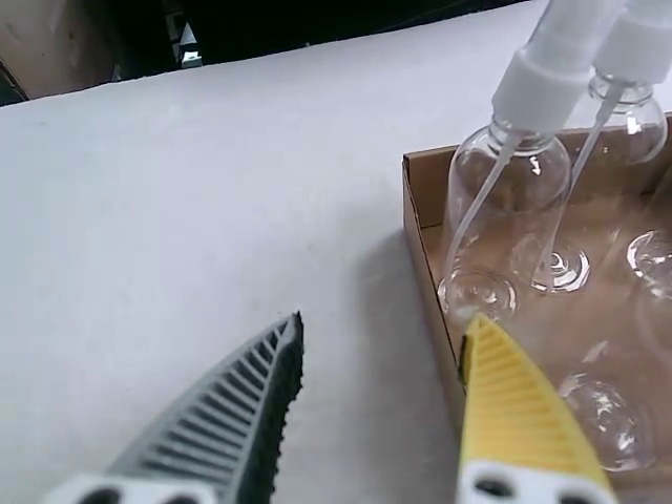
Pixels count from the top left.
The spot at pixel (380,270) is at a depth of 0.25 m.
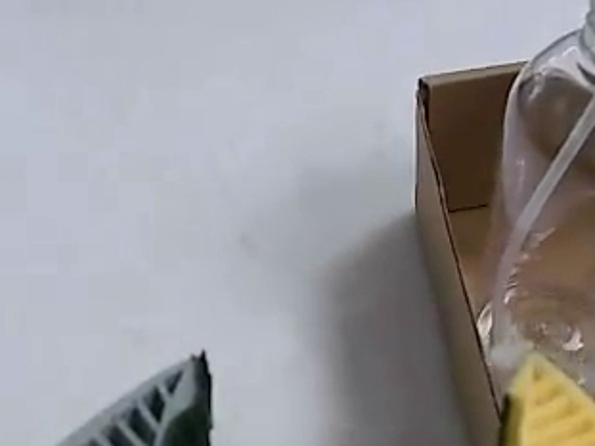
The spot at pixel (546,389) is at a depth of 0.13 m.
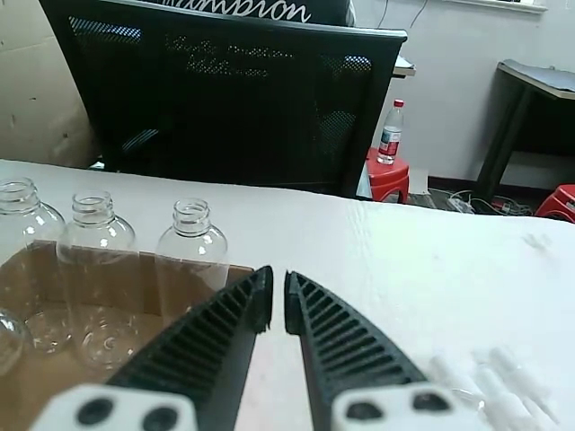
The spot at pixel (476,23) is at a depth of 1.88 m.
